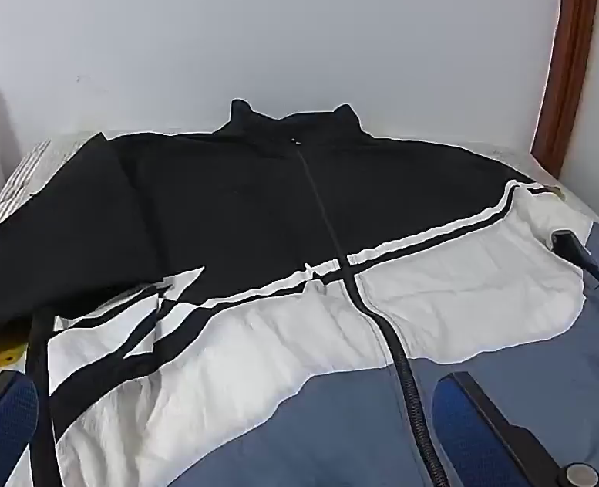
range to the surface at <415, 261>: 50.4 cm.
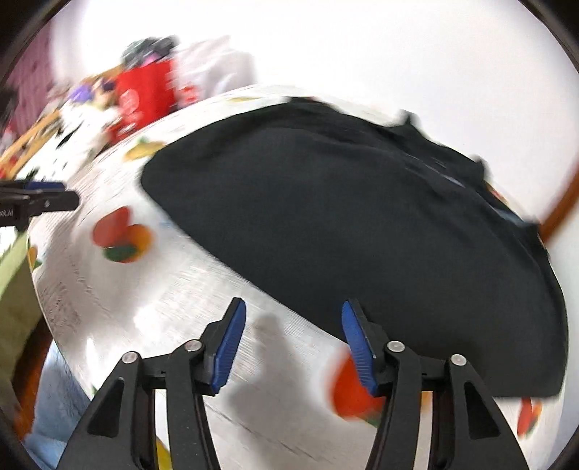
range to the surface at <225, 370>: 7.4 cm.
